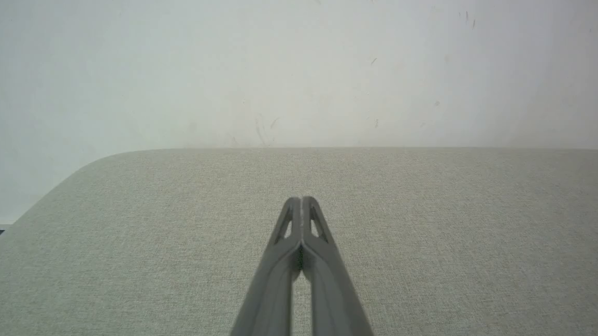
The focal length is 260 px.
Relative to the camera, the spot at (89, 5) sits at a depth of 44 cm.
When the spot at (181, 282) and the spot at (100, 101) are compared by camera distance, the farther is the spot at (100, 101).
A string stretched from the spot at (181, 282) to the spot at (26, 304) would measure 13 cm.
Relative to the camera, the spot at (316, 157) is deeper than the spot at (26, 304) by 20 cm.
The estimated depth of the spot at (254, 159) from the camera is 41 cm.
